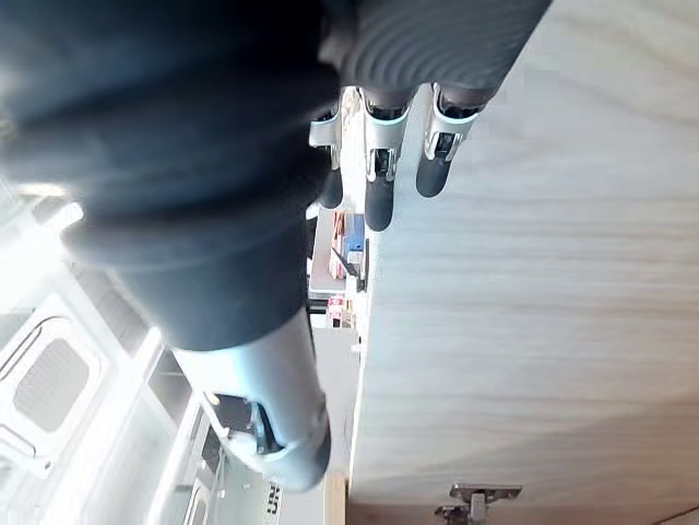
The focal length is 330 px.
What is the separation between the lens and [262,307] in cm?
5.7

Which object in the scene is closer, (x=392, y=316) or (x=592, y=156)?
(x=592, y=156)

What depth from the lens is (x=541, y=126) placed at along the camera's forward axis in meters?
0.129

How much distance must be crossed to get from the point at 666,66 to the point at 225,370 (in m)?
0.177

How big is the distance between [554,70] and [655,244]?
102 mm

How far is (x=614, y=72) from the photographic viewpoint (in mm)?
118

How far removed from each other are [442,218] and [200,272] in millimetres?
127

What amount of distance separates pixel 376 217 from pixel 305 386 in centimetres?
9.6

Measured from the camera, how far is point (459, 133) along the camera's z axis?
11.7 cm

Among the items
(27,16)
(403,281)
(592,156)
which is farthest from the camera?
(403,281)

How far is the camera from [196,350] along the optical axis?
6.0 cm

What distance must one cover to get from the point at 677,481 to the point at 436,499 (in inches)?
8.54

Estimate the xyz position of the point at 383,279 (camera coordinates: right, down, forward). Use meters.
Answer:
(0.023, 0.002, 0.173)

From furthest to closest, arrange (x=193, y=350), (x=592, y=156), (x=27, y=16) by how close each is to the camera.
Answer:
(x=592, y=156) → (x=193, y=350) → (x=27, y=16)

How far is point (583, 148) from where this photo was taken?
13.3 cm

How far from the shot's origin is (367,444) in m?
0.255

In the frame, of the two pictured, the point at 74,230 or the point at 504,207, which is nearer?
the point at 74,230

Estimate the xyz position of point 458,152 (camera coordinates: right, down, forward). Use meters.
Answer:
(0.049, -0.050, 0.136)

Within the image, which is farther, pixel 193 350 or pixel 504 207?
pixel 504 207

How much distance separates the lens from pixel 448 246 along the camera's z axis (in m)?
0.162

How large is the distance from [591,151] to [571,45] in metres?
0.041

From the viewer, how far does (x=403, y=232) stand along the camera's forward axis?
158mm

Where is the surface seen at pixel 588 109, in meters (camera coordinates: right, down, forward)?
(0.095, -0.063, 0.125)
